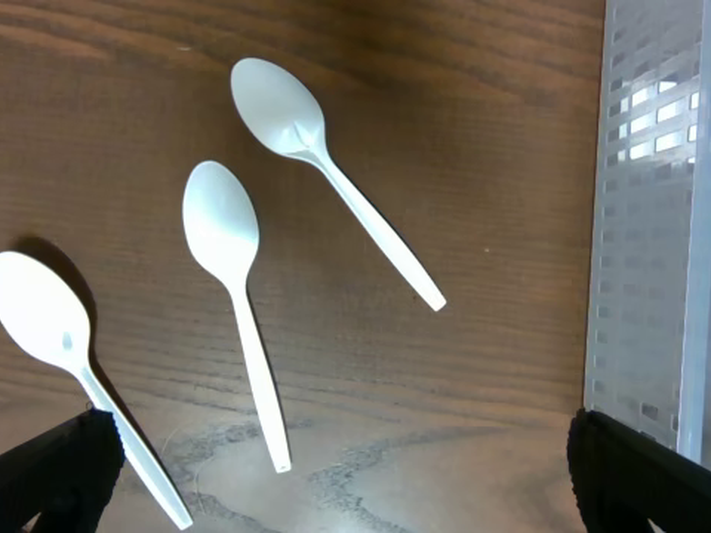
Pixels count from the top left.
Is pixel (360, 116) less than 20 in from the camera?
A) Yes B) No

A

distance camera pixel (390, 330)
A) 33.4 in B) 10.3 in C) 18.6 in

B

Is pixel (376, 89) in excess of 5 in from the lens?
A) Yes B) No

A

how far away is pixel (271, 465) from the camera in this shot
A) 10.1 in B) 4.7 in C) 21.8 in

A

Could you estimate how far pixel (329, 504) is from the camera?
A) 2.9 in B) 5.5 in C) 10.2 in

C

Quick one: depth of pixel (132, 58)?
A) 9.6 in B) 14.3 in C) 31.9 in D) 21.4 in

A

